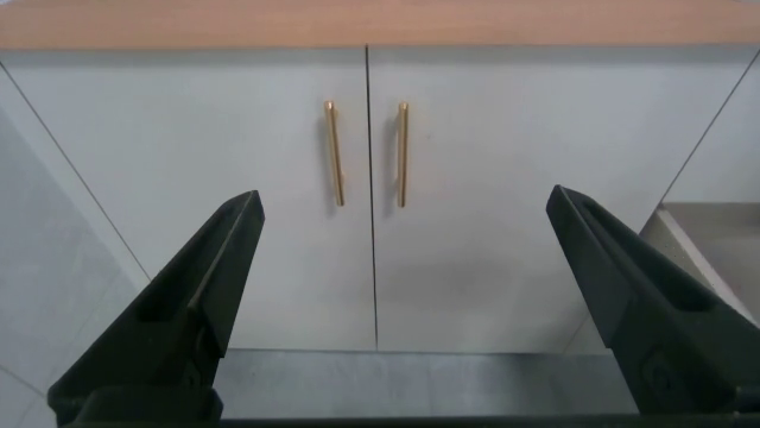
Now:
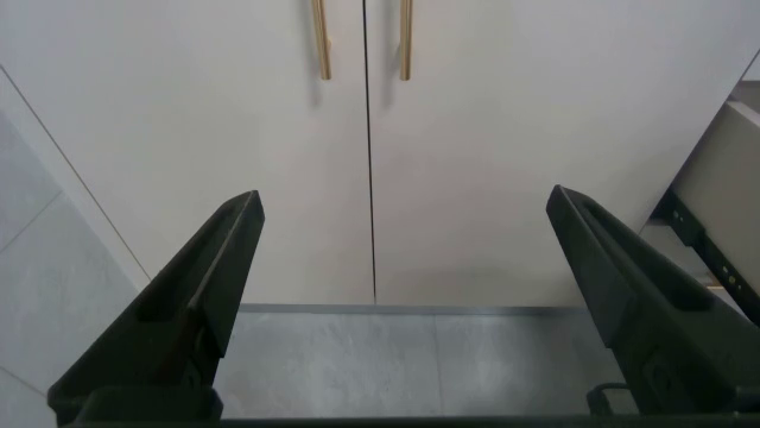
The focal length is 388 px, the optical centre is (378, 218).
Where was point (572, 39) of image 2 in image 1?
[531, 177]
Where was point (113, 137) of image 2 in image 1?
[167, 235]
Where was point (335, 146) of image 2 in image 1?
[345, 243]
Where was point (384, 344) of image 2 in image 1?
[384, 381]
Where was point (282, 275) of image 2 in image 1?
[297, 329]
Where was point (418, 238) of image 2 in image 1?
[413, 303]
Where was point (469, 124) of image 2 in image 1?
[453, 228]
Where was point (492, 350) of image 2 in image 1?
[478, 387]
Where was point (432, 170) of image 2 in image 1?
[424, 258]
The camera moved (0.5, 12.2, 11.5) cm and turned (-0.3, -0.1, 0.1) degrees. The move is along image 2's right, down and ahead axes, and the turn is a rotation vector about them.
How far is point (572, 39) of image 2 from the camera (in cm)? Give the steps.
Match in image 1: (531, 177)
Lens distortion: small
With the camera's turn undone = (531, 177) rotated by (0.3, 0.1, -0.1) degrees = (532, 175)
Shift in y = 175 - 39 = 136 px
Pixels from centre = 175 - 218 = -43 px
Depth = (focal length * move down - pixels from centre * move ahead) / shift = (388 * 12.2 - (-43) * 11.5) / 136 = (4733.6 - (-494.5)) / 136 = 5228.1 / 136 = 38.4 cm
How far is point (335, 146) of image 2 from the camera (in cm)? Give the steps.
Match in image 1: (345, 243)
Lens distortion: small
With the camera's turn undone = (345, 243) rotated by (0.3, 0.1, -0.1) degrees = (346, 241)
Shift in y = 241 - 146 = 95 px
Pixels from centre = 241 - 218 = 23 px
Depth = (focal length * move down - pixels from centre * move ahead) / shift = (388 * 12.2 - 23 * 11.5) / 95 = (4733.6 - 264.5) / 95 = 4469.1 / 95 = 47.0 cm
